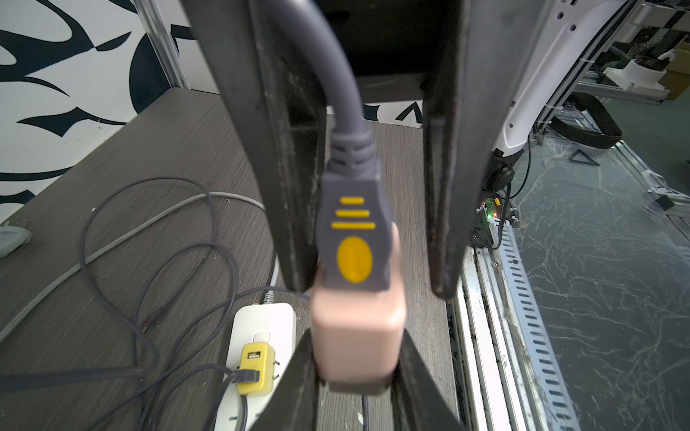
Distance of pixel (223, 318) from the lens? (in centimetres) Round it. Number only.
33
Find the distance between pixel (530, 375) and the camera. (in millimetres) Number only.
321
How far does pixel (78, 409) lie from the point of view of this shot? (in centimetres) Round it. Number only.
26
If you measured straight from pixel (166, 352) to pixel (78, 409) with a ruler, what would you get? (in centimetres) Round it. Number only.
8
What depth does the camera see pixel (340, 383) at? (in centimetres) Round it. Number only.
7
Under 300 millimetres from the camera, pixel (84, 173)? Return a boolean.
False
